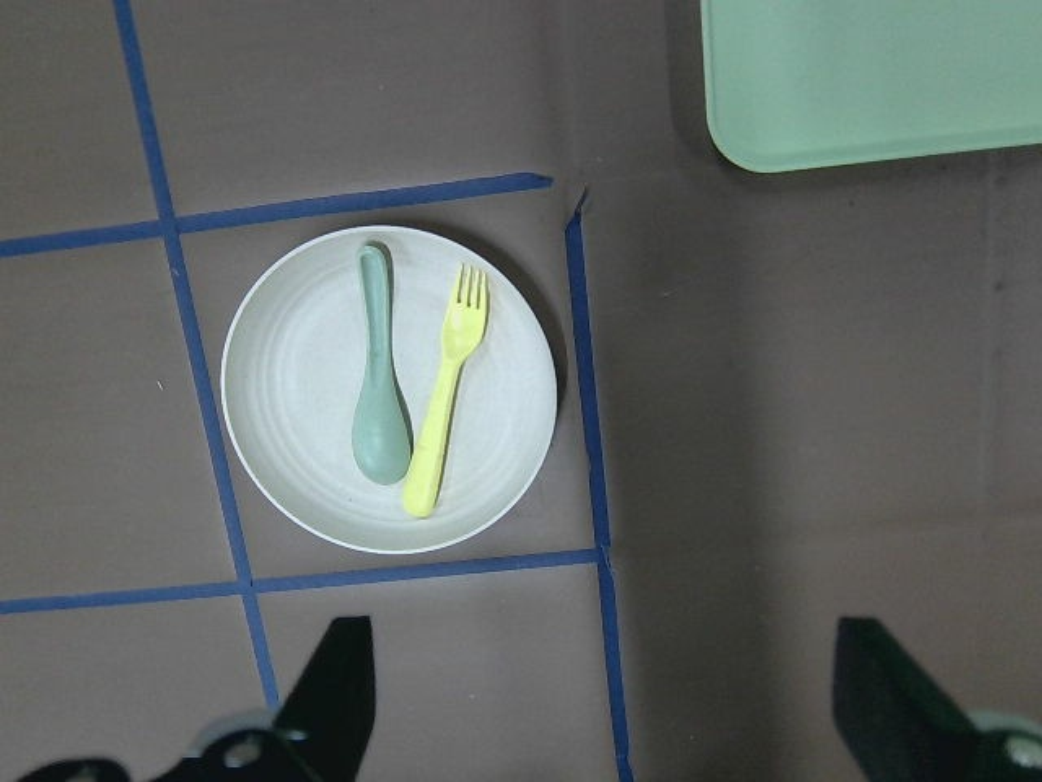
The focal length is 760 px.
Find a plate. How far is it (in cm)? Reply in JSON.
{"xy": [295, 346], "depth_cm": 47.4}
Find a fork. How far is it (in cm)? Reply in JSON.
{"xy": [468, 305], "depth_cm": 45.6}
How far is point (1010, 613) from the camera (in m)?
0.503
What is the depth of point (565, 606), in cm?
51.4
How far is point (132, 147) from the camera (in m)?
0.448
